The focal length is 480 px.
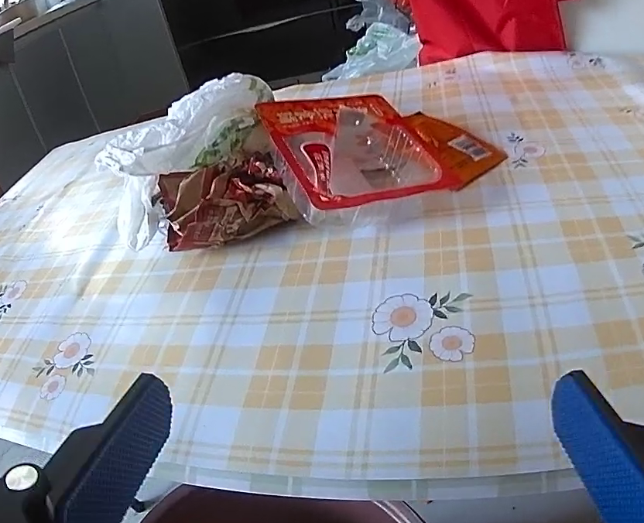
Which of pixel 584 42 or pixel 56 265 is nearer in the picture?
pixel 56 265

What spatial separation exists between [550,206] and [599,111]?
0.202 metres

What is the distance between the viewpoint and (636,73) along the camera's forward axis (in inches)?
19.57

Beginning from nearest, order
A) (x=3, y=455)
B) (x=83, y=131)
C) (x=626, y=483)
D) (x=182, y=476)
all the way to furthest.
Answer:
(x=626, y=483) → (x=182, y=476) → (x=3, y=455) → (x=83, y=131)

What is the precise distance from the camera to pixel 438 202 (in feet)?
1.263

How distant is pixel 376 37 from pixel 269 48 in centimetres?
88.3

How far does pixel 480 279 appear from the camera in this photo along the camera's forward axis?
1.011 feet

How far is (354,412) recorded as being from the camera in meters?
0.256

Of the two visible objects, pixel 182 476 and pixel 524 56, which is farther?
pixel 524 56

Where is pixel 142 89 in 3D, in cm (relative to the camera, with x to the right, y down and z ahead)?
(-93.0, -86.1, 219.8)

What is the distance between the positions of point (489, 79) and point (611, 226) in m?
0.334

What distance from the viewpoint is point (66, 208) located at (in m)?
0.585

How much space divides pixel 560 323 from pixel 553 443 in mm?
82

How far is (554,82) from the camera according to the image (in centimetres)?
52.7

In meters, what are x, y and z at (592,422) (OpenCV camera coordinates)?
(0.057, 0.035, 0.086)

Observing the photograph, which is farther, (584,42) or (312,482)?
(584,42)

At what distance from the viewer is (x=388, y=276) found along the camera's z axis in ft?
1.090

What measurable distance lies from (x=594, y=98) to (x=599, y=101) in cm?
1.2

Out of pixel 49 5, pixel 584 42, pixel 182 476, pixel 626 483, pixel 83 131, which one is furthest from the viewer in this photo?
pixel 49 5

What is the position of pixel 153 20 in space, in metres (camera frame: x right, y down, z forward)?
(-0.821, -1.126, 1.958)

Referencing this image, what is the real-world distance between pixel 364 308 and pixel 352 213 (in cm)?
11.4

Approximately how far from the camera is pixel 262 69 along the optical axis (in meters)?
2.106

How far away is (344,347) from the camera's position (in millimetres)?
294
